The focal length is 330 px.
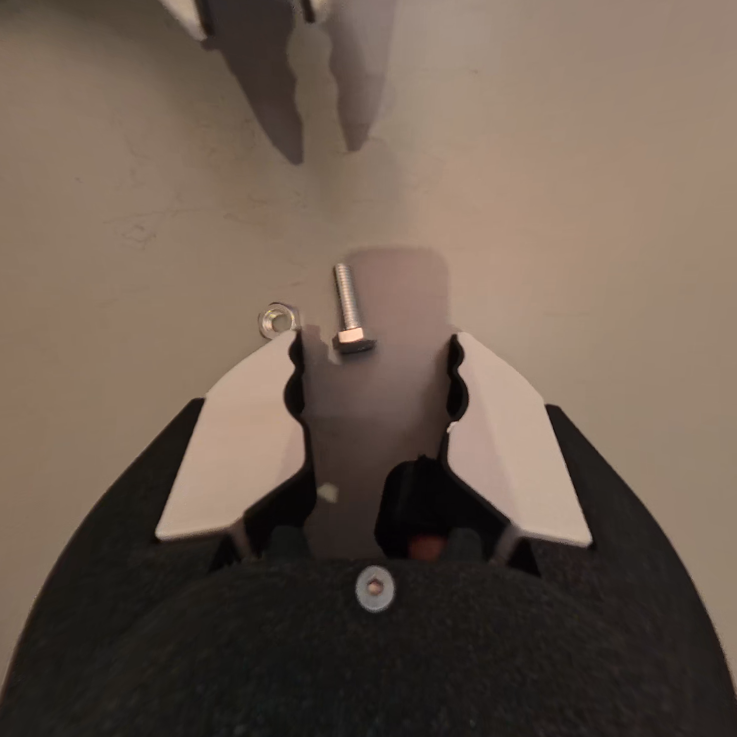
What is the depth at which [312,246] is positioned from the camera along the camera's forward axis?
0.508ft

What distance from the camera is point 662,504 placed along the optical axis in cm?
13.0

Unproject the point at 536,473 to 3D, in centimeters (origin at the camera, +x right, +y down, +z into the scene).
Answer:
(3.6, 2.3, 7.1)

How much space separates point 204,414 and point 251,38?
0.19 metres

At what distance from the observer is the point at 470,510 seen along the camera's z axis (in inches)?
2.67

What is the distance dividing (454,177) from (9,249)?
22.6 centimetres

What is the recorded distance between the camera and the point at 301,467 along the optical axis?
0.07 metres

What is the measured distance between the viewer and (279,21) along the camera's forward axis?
163 mm

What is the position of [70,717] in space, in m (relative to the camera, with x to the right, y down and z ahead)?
(-0.034, 0.040, 0.040)

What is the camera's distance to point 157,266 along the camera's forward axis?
0.539ft

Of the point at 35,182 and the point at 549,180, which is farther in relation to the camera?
the point at 35,182

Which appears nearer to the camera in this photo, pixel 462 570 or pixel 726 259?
pixel 462 570

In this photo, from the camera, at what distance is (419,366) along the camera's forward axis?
14.6cm

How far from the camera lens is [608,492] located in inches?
2.65

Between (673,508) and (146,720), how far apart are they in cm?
17.2

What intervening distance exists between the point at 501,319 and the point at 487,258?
28mm

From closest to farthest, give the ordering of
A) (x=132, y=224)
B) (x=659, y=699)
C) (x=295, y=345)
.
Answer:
1. (x=659, y=699)
2. (x=295, y=345)
3. (x=132, y=224)

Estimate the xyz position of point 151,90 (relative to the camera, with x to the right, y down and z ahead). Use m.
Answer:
(-0.110, -0.142, 0.170)

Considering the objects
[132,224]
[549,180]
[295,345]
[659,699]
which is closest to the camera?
[659,699]

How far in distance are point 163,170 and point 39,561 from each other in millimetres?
197

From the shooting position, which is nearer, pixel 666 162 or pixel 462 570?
pixel 462 570

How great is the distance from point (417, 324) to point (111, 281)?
0.15m

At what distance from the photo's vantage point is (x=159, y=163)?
6.58 inches
